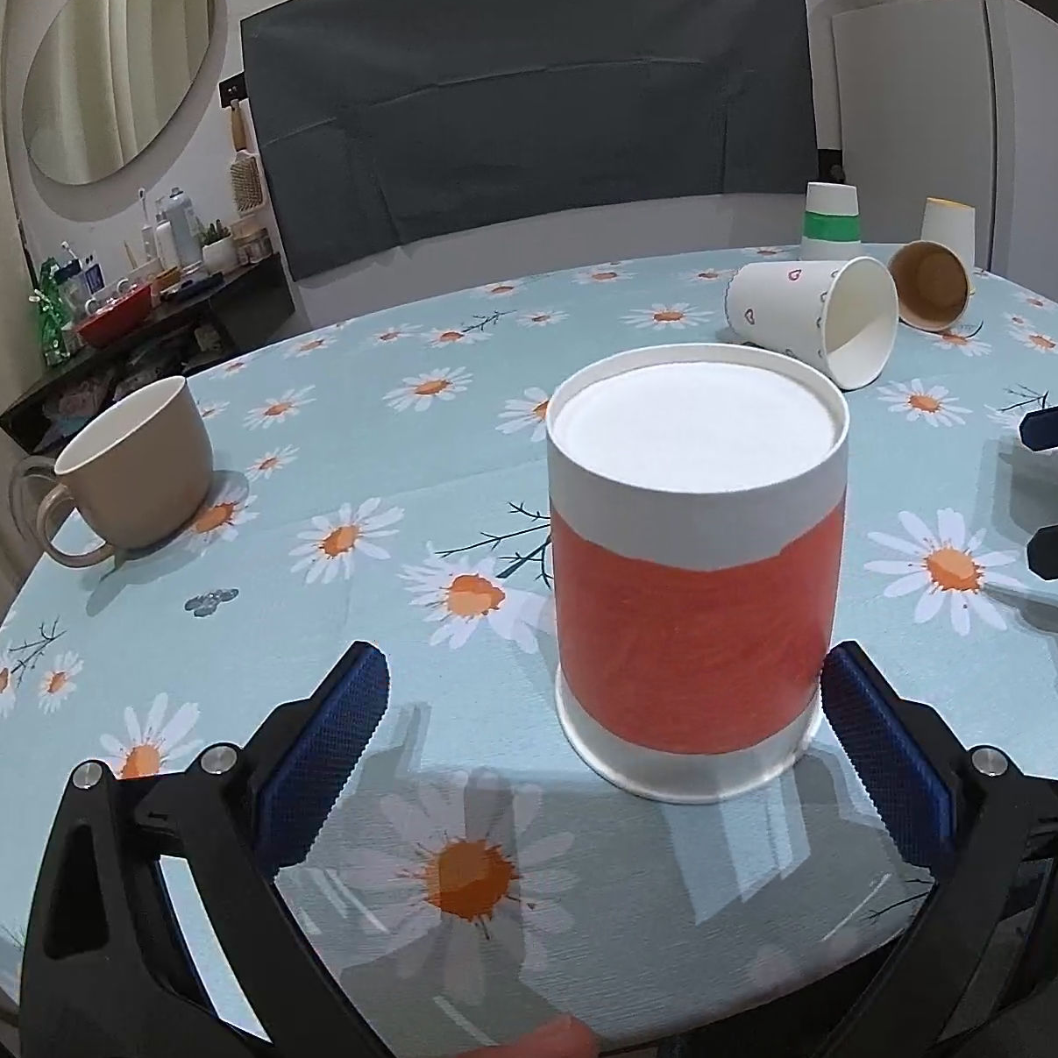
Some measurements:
If the robot picked up the red-banded paper cup at <698, 465>, it would carry it to the beige mug at <138, 472> by moving it to the left in the frame.
The white cup at <785, 306>, as compared with the beige mug at <138, 472>, is found further to the right in the image.
Toward the beige mug at <138, 472>, the white cup at <785, 306> must move in the image in this vertical direction: down.
In terms of distance from the viewer, the white cup at <785, 306> is, compared with the red-banded paper cup at <698, 465>, farther.
the on-screen vertical direction for getting the red-banded paper cup at <698, 465> to the white cup at <785, 306> is up
the depth move for the beige mug at <138, 472> to reach the red-banded paper cup at <698, 465>, relative to the camera, is closer
